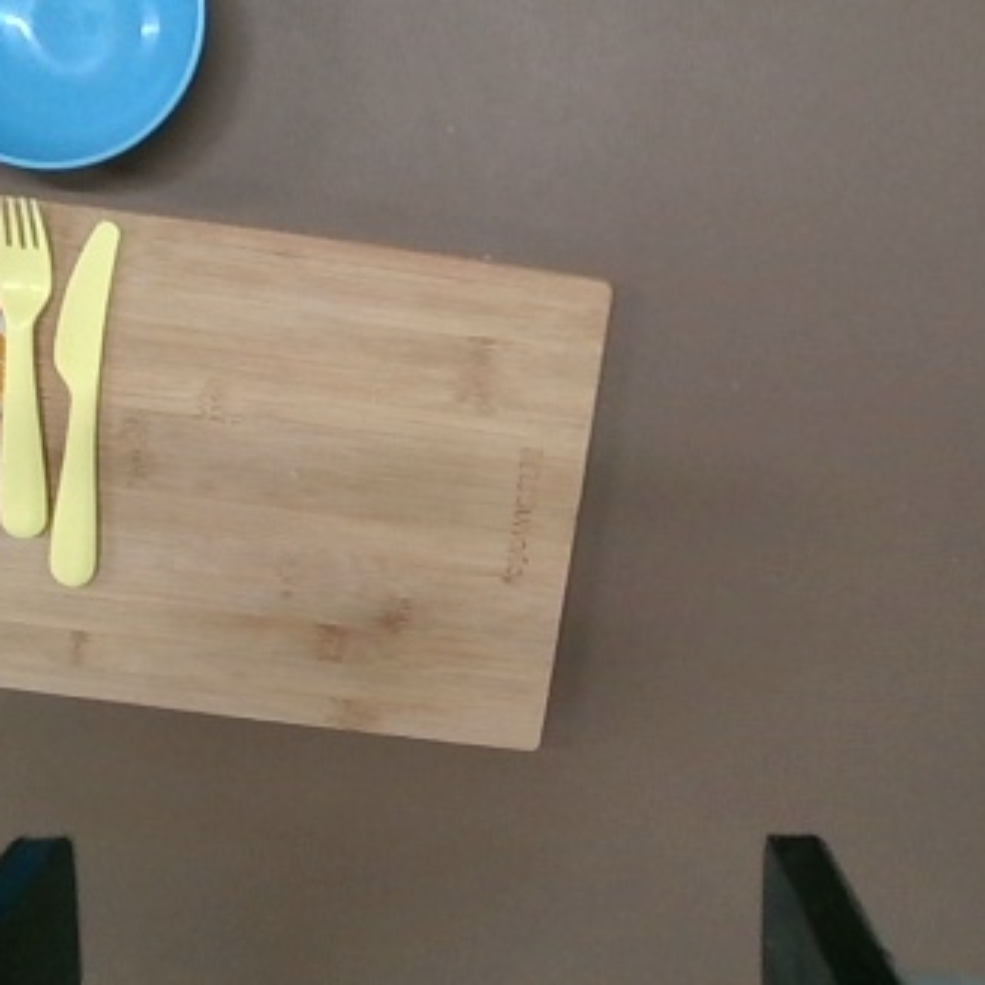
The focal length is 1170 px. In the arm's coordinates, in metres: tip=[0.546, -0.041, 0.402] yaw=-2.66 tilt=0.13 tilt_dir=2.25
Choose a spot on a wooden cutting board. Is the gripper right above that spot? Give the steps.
Wooden cutting board: pixel (343, 424)
Where the gripper would land: (452, 378)
Error right in the picture ≈ -0.052 m
Error up in the picture ≈ -0.020 m
Picture right, in the arm's axes = (cos(yaw), sin(yaw)) = (cos(-2.66), sin(-2.66)) = (-0.886, -0.463)
Picture up, in the arm's axes = (-sin(yaw), cos(yaw)) = (0.463, -0.886)
Move = error right · picture right + error up · picture up = -0.052 · (-0.886, -0.463) + (-0.020) · (0.463, -0.886) = (0.037, 0.042) m
Goal = tip + move = (0.546, -0.041) + (0.037, 0.042) = (0.583, 0.001) m
Distance to move = √(0.037² + 0.042²) = 0.056 m
Lined up (within 0.02 m)? 0.056 ≥ 0.02, so no
